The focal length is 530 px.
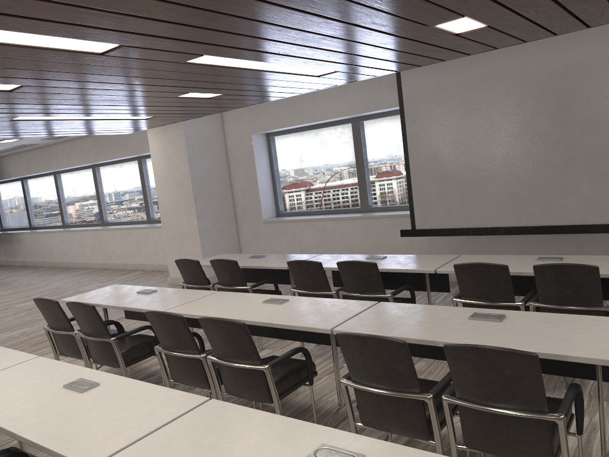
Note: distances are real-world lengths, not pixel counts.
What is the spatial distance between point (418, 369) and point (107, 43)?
3.24m

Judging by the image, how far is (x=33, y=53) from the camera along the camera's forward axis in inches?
106

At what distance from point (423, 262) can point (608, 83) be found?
2.51 metres

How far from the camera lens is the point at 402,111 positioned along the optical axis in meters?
6.25

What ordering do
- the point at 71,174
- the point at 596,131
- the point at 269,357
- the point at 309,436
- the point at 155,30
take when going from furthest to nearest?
the point at 71,174
the point at 596,131
the point at 269,357
the point at 155,30
the point at 309,436

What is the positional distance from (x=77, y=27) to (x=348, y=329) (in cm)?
204

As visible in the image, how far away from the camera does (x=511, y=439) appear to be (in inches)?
87.1

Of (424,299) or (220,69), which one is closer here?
(220,69)

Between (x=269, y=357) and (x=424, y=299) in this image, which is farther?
(x=424, y=299)

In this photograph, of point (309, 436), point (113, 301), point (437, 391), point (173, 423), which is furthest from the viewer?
point (113, 301)

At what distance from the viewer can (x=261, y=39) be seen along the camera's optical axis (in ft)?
9.78

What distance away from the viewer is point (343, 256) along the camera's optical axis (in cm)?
529

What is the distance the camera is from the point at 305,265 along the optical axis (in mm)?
4505

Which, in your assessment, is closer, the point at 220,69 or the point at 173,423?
the point at 173,423

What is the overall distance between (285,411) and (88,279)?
26.2 ft

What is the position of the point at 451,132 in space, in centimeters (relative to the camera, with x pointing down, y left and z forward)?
(-108, -165, 595)

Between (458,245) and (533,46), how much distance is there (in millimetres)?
2548

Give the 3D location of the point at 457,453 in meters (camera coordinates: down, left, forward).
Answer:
(1.02, -0.70, 2.41)

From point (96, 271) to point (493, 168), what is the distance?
29.6ft

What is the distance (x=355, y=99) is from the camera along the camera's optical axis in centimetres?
731

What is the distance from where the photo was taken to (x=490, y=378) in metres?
2.15

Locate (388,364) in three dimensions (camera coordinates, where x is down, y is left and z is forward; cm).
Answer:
(62, -38, 241)

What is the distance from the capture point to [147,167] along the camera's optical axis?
11.0 m
